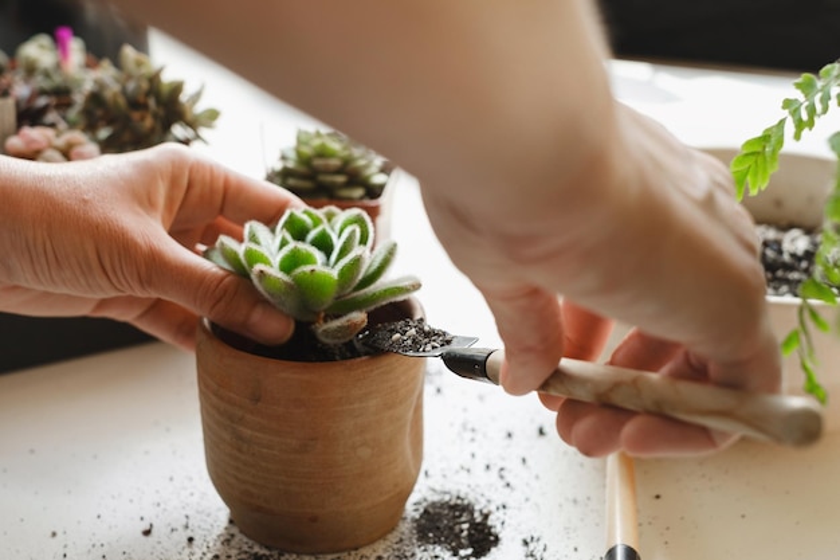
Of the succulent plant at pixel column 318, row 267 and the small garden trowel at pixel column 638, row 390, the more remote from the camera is the succulent plant.
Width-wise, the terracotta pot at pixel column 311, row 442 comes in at 3.8 inches.
